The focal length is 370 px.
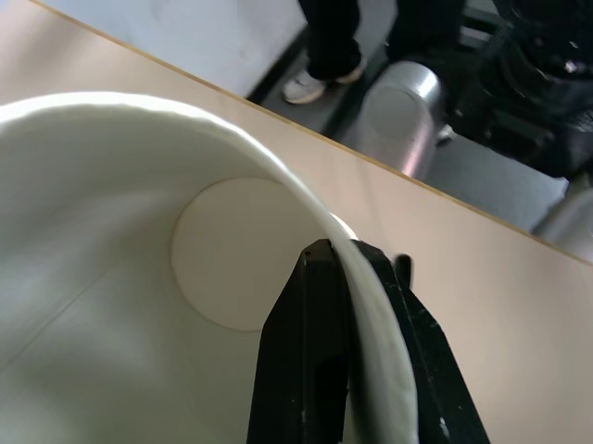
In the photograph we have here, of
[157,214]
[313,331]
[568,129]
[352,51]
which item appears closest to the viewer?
[313,331]

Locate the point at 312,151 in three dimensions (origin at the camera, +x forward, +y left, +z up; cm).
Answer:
(28.3, -1.2, 5.6)

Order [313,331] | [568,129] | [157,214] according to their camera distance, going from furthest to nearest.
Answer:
[568,129] → [157,214] → [313,331]

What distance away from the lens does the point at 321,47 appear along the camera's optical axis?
963 mm

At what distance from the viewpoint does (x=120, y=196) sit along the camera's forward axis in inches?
3.83

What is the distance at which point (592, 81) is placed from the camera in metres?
0.278

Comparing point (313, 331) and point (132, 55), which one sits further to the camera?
point (132, 55)

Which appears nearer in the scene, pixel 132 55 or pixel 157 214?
pixel 157 214

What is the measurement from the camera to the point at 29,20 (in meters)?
0.395

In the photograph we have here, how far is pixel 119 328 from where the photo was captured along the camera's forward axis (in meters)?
0.110

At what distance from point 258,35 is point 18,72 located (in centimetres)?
69.1

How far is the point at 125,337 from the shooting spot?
0.110 meters

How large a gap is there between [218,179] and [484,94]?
0.324m

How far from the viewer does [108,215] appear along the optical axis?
0.101 m

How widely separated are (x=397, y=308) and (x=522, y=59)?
320 mm

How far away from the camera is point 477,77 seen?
13.21 inches

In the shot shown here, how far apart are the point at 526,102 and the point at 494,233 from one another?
15.4 cm

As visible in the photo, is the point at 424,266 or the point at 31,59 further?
the point at 31,59

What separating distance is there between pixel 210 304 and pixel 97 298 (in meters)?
0.037

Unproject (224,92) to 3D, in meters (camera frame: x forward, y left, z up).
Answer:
(0.315, 0.062, 0.113)

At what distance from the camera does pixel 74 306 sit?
0.104 m

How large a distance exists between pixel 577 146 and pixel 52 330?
1.330 ft

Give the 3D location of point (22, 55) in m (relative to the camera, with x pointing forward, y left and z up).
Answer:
(0.385, 0.294, 0.181)
